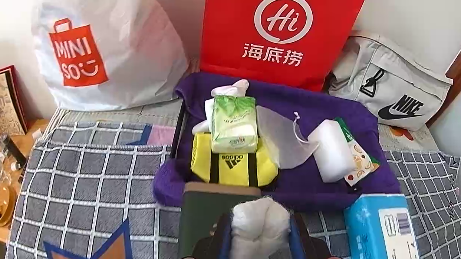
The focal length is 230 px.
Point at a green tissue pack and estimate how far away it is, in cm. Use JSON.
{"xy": [234, 114], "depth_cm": 27.5}
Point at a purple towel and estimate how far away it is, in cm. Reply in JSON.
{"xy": [320, 196], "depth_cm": 27.3}
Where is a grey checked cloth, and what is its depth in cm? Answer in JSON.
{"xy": [75, 199], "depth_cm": 21.9}
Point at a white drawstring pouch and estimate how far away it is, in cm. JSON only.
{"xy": [378, 74], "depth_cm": 37.5}
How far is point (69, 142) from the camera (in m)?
0.25
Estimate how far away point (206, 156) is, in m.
0.27
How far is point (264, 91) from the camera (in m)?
0.38
